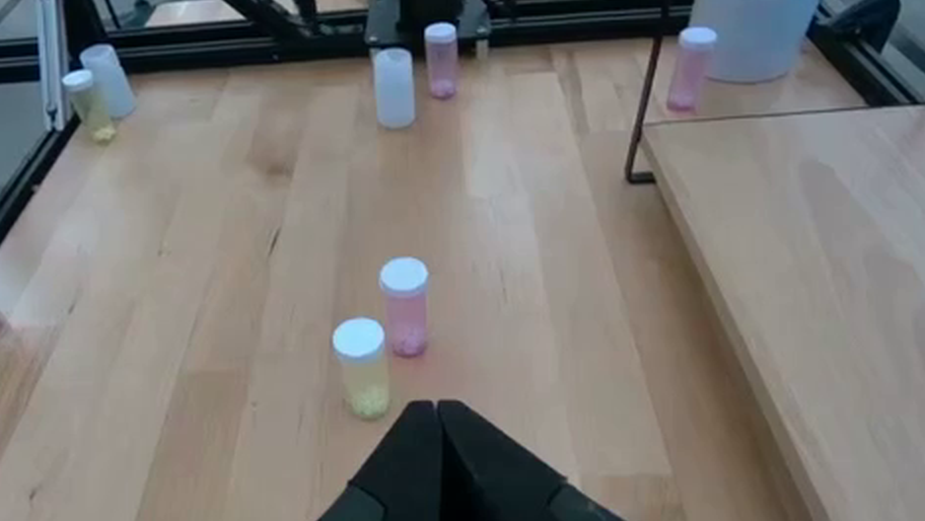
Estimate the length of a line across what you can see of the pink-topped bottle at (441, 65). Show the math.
True span ≈ 6.5 cm
Edge pixels: (439, 24), (444, 97)
Span in pixels = sqrt((444 - 439)^2 + (97 - 24)^2) = 73 px
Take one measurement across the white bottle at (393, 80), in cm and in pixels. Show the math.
True span ≈ 6.6 cm
Edge pixels: (392, 48), (396, 127)
Span in pixels = sqrt((396 - 392)^2 + (127 - 48)^2) = 79 px
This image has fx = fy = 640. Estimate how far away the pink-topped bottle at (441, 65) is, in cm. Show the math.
Distance from the camera = focal length * true span / span in pixels = 640 * 6.5 / 73 = 57.0 cm
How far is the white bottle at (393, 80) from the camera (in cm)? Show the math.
Distance from the camera = focal length * true span / span in pixels = 640 * 6.6 / 79 = 53.5 cm
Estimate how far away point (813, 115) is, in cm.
44.9
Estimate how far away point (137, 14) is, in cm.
75.6
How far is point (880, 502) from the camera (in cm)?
25.9
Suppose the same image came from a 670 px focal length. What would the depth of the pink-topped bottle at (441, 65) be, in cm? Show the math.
Distance from the camera = focal length * true span / span in pixels = 670 * 6.5 / 73 = 59.7 cm
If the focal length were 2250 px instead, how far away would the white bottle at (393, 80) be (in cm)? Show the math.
Distance from the camera = focal length * true span / span in pixels = 2250 * 6.6 / 79 = 188.0 cm
